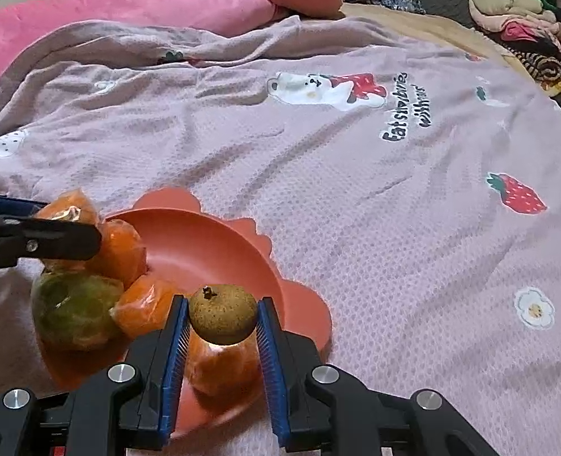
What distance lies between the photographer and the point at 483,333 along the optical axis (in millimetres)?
171

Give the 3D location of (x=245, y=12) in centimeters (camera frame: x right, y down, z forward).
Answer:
(-5.9, -46.4, 64.7)

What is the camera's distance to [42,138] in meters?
0.28

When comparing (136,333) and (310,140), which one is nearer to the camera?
(136,333)

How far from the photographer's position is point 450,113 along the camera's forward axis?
0.40 meters

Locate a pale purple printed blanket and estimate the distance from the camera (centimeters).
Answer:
(396, 217), 24.4 centimeters

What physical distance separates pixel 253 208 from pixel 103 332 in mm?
131

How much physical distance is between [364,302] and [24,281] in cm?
21.4

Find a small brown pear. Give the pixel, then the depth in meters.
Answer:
[225,313], 0.109 meters

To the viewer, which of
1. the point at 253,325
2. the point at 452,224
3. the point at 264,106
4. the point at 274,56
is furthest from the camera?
the point at 274,56

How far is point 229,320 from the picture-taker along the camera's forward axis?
0.11m

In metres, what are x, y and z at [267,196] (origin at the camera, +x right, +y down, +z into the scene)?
(-0.010, -0.023, 0.251)

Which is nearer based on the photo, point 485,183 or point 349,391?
point 349,391

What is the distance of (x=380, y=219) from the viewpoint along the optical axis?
241 mm

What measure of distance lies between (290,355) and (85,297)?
0.11 metres

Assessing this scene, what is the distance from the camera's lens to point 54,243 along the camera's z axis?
12.8cm

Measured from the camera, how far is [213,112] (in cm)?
34.1

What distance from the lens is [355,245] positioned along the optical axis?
0.733 ft

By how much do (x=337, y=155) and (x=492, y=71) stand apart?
0.60m
